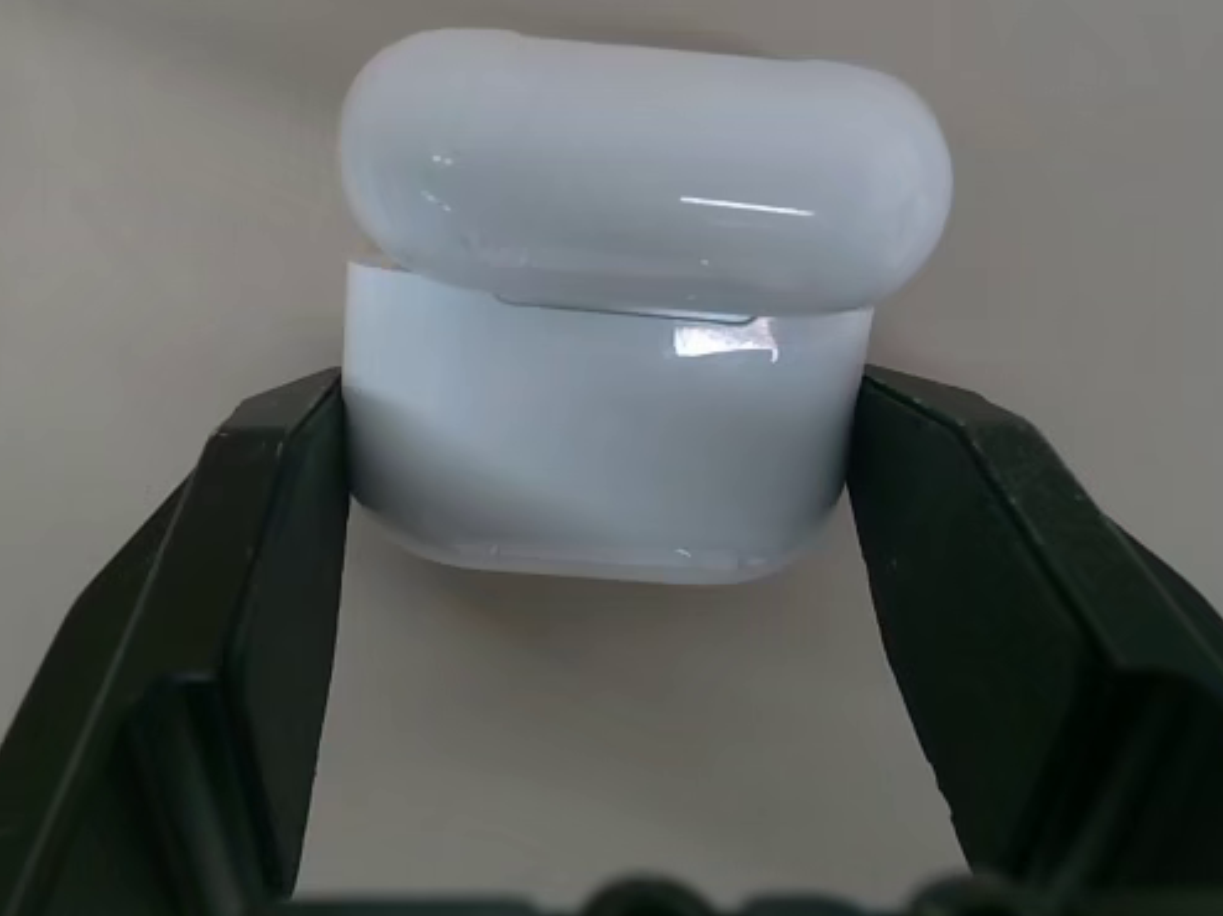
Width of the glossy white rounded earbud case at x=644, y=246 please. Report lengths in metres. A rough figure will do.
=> About 0.05 metres, judging by the image.
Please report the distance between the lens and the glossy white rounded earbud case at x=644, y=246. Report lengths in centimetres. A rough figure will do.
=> That's 8 centimetres.
